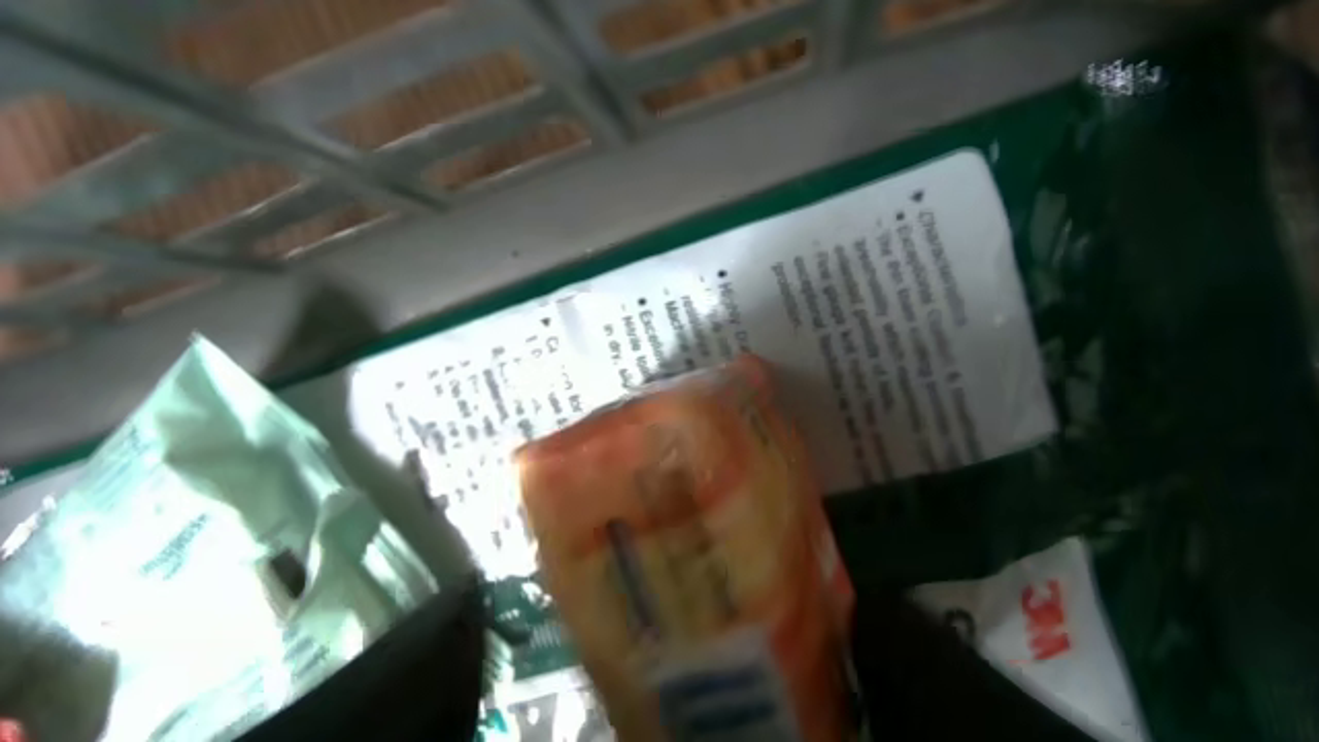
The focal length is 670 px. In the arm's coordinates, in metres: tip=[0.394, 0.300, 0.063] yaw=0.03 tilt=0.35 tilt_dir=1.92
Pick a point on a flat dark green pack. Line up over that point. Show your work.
Flat dark green pack: at (866, 310)
Where the gripper would land: (658, 608)
Error right in the picture ~ 0.032 m
Error up in the picture ~ 0.042 m
Picture right, in the arm's axes = (cos(yaw), sin(yaw)) = (cos(0.03), sin(0.03)) = (1.000, 0.030)
Picture up, in the arm's axes = (-sin(yaw), cos(yaw)) = (-0.030, 1.000)
Move = error right * picture right + error up * picture up = 0.032 * (1.000, 0.030) + 0.042 * (-0.030, 1.000) = (0.031, 0.043) m
Goal = tip + move = (0.394, 0.300) + (0.031, 0.043) = (0.425, 0.343) m
Length of the move = sqrt(0.031**2 + 0.043**2) = 0.053 m
Lined up already (within 0.02 m)? 0.053 >= 0.02, so no
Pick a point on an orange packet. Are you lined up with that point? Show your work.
Orange packet: at (691, 538)
Where the gripper would land: (658, 608)
Error right in the picture ~ 0.006 m
Error up in the picture ~ 0.020 m
Picture right, in the arm's axes = (cos(yaw), sin(yaw)) = (cos(0.03), sin(0.03)) = (1.000, 0.030)
Picture up, in the arm's axes = (-sin(yaw), cos(yaw)) = (-0.030, 1.000)
Move = error right * picture right + error up * picture up = 0.006 * (1.000, 0.030) + 0.020 * (-0.030, 1.000) = (0.005, 0.020) m
Goal = tip + move = (0.394, 0.300) + (0.005, 0.020) = (0.399, 0.320) m
Length of the move = sqrt(0.005**2 + 0.020**2) = 0.021 m
Lined up (within 0.02 m)? 0.021 >= 0.02, so no
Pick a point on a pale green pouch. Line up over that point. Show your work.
Pale green pouch: at (186, 538)
Where the gripper would land: (658, 608)
Error right in the picture ~ -0.085 m
Error up in the picture ~ 0.002 m
Picture right, in the arm's axes = (cos(yaw), sin(yaw)) = (cos(0.03), sin(0.03)) = (1.000, 0.030)
Picture up, in the arm's axes = (-sin(yaw), cos(yaw)) = (-0.030, 1.000)
Move = error right * picture right + error up * picture up = -0.085 * (1.000, 0.030) + 0.002 * (-0.030, 1.000) = (-0.085, -0.001) m
Goal = tip + move = (0.394, 0.300) + (-0.085, -0.001) = (0.309, 0.299) m
Length of the move = sqrt((-0.085)**2 + (-0.001)**2) = 0.085 m
Lined up already (within 0.02 m)? 0.085 >= 0.02, so no
